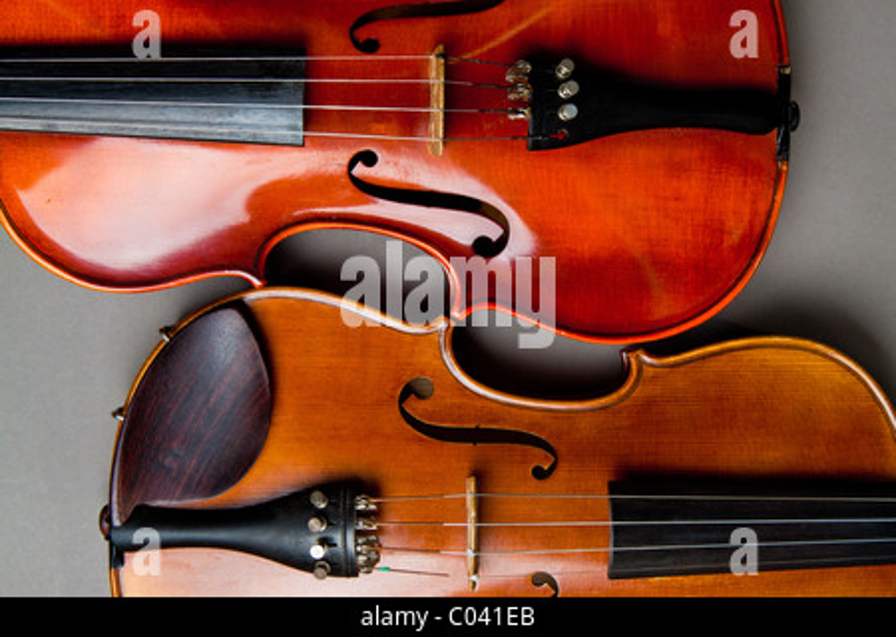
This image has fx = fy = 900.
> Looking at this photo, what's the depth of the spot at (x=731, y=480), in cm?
37.7 centimetres
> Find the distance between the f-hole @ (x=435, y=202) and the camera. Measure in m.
0.371 metres
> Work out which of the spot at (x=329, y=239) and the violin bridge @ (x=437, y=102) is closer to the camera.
the violin bridge @ (x=437, y=102)
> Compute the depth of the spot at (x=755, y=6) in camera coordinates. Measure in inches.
14.6 inches
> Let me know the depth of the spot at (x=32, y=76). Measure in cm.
35.5 centimetres
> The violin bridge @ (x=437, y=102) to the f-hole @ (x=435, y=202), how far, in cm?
4.0 centimetres
